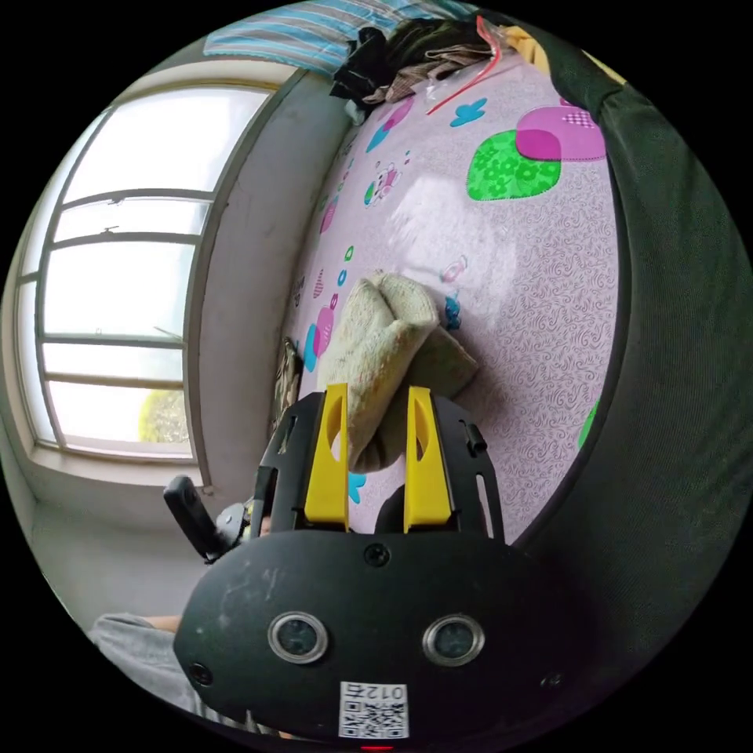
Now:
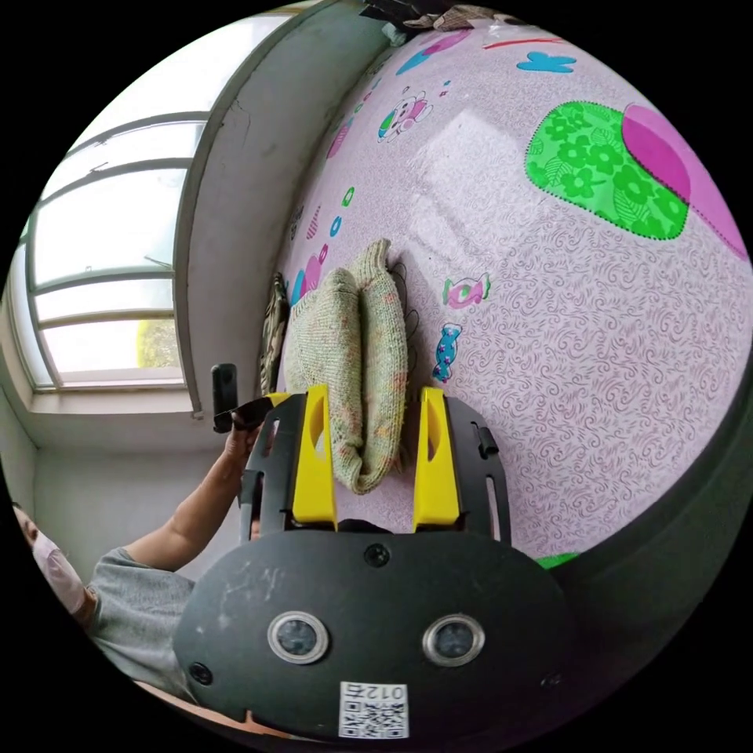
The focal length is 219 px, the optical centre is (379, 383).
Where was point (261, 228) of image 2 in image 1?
[266, 301]
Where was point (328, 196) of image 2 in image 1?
[329, 259]
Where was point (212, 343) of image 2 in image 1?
[223, 415]
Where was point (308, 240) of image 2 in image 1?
[315, 298]
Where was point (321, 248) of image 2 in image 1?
[331, 298]
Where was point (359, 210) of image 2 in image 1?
[361, 259]
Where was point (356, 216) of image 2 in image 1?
[360, 264]
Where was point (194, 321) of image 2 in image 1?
[204, 391]
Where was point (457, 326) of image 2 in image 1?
[455, 291]
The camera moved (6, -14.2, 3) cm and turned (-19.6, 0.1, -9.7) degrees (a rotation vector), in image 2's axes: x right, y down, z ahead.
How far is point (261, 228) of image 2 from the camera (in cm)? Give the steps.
Same point in image 1: (266, 301)
Lens distortion: too large to triangulate
Depth ≈ 86.4 cm
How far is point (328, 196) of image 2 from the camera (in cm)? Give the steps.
Same point in image 1: (329, 259)
Lens distortion: too large to triangulate
Depth ≈ 48.7 cm
